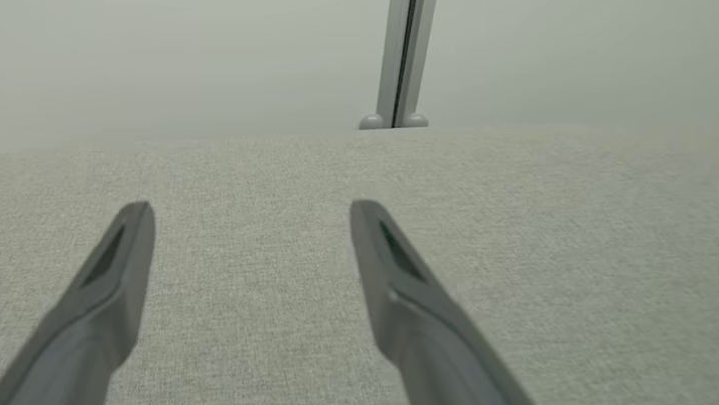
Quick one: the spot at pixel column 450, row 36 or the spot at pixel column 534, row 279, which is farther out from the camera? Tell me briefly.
Looks like the spot at pixel column 450, row 36.
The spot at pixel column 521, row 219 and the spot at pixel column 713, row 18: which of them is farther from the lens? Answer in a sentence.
That would be the spot at pixel column 713, row 18.
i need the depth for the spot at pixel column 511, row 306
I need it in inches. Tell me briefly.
About 11.1 inches.
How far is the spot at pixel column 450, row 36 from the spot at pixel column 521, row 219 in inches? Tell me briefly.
Approximately 19.6 inches.
